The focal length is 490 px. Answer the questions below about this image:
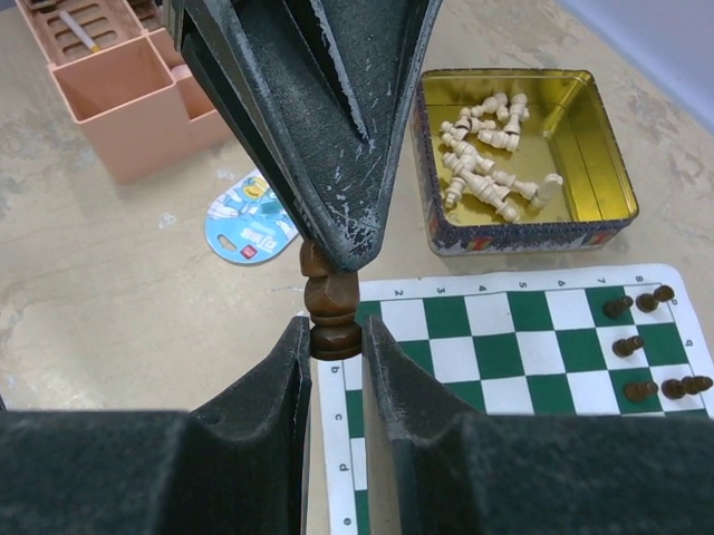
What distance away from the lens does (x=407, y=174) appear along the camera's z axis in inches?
18.69

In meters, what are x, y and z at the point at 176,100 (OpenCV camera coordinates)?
(-0.152, -0.140, 0.404)

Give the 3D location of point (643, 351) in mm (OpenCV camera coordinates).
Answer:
(245, 72, 418)

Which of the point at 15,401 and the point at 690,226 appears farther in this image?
the point at 690,226

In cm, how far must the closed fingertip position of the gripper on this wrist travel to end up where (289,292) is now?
27.3

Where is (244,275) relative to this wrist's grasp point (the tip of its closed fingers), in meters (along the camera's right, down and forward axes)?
(-0.092, -0.010, 0.271)

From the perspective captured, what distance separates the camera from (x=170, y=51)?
0.426 m

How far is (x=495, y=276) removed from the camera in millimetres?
436

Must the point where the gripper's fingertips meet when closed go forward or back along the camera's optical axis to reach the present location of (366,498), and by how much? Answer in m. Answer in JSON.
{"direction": "forward", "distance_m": 0.207}

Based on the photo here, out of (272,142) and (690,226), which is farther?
(690,226)

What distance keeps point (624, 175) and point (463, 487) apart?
45.6 cm

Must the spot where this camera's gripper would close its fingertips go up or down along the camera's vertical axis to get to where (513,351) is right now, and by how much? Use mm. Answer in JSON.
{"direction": "down", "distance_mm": 53}

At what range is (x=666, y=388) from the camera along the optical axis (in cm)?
40.2

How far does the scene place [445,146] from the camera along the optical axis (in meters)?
0.480

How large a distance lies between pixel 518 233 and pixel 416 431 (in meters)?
0.368

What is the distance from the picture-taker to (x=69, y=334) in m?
0.389

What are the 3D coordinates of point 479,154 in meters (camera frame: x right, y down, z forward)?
(0.121, -0.112, 0.487)

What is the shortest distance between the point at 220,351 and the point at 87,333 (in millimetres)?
112

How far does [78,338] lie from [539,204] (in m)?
0.422

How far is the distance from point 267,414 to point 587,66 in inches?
23.72

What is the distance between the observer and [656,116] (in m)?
0.528

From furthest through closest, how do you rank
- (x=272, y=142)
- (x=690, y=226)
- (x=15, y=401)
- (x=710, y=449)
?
1. (x=690, y=226)
2. (x=15, y=401)
3. (x=272, y=142)
4. (x=710, y=449)

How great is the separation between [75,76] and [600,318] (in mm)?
493

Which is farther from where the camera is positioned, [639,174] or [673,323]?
[639,174]

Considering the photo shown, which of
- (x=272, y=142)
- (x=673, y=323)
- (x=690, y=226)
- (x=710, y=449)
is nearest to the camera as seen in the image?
(x=710, y=449)

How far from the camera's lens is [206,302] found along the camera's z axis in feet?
1.340

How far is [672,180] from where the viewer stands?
495 mm
